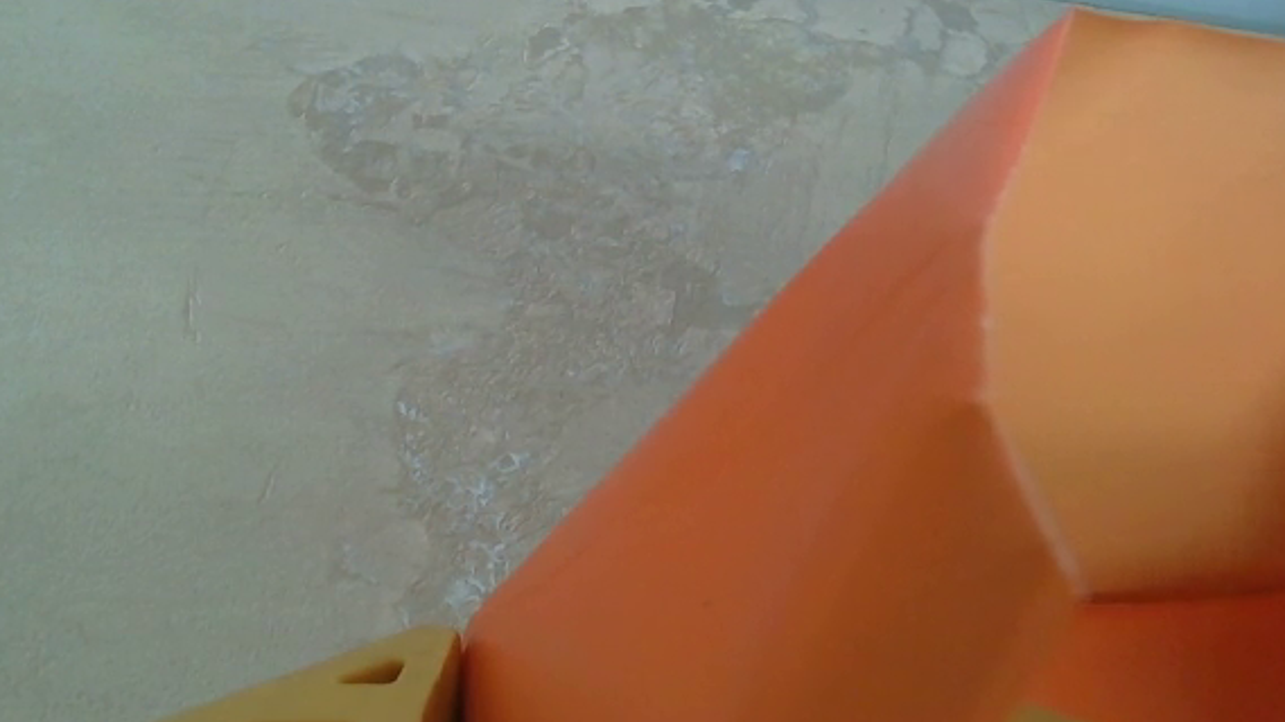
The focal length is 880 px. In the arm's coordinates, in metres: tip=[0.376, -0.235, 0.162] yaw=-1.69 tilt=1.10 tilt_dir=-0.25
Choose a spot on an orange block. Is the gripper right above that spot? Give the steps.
Orange block: pixel (814, 574)
Where the gripper would land: (585, 660)
Gap right in the picture ≈ 0.003 m
Gap up in the picture ≈ -0.008 m (measured in the arm's xy plane; from this camera angle, the point appears above the landing spot)
Picture right, in the arm's axes = (cos(yaw), sin(yaw)) = (cos(-1.69), sin(-1.69)) = (-0.119, -0.993)
Picture up, in the arm's axes = (-sin(yaw), cos(yaw)) = (0.993, -0.119)
Move = gap right · picture right + gap up · picture up = 0.003 · (-0.119, -0.993) + (-0.008) · (0.993, -0.119) = (-0.008, -0.002) m
New position = tip + move = (0.376, -0.235) + (-0.008, -0.002) = (0.368, -0.237) m
Length of the move = √((-0.008)² + (-0.002)²) = 0.008 m
Lined up (within 0.02 m)? 0.008 < 0.02, so yes
